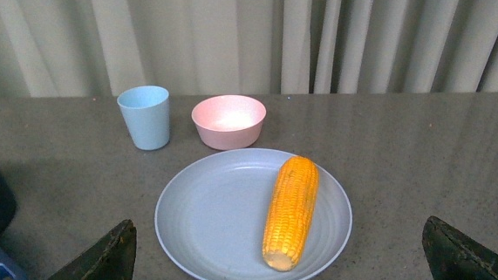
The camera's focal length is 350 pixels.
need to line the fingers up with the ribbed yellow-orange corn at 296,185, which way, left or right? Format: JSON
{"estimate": "right"}
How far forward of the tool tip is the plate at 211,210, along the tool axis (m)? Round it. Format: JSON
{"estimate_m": 0.26}
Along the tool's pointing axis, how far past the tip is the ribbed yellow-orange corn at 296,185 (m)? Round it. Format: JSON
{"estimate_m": 0.25}
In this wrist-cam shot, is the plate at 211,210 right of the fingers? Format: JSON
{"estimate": false}
